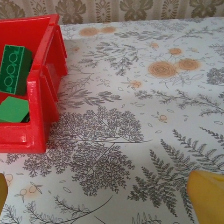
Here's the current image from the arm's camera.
Check the distance from my fingertips to the red tray near (x=14, y=137). Report lengths in centimetres.
=> Around 10.6 cm
